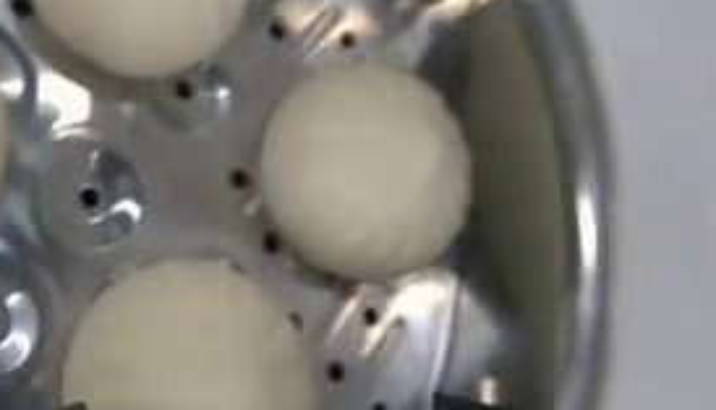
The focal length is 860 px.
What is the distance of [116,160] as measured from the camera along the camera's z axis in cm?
27.1

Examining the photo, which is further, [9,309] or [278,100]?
[278,100]

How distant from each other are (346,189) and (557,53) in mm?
85

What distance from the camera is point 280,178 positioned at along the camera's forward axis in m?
0.271

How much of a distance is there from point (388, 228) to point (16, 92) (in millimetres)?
123

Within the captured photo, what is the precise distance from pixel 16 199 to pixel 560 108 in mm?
174

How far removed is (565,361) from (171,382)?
11.8cm

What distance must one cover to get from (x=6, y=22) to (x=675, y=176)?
36.0 centimetres

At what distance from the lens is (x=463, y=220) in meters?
0.306

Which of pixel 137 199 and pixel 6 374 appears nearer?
pixel 6 374

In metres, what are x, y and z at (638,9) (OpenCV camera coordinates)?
(0.159, -0.113, 0.527)

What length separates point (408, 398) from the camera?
30.6cm

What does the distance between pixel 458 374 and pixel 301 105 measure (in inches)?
4.24

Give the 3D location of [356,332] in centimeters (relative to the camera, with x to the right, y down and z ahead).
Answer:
(-0.1, 4.4, 30.1)

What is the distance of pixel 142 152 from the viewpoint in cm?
27.6

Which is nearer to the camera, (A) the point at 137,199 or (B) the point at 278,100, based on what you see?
(A) the point at 137,199

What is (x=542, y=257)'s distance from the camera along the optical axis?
0.939 ft

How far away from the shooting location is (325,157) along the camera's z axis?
265mm

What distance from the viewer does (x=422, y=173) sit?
27.0 cm

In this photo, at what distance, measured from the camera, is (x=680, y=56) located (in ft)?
1.696

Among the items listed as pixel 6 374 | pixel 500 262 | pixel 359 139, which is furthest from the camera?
pixel 500 262

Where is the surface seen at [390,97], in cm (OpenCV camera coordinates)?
(0.9, -3.4, 27.7)

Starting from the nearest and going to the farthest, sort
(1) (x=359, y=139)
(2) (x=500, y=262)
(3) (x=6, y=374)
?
(3) (x=6, y=374)
(1) (x=359, y=139)
(2) (x=500, y=262)
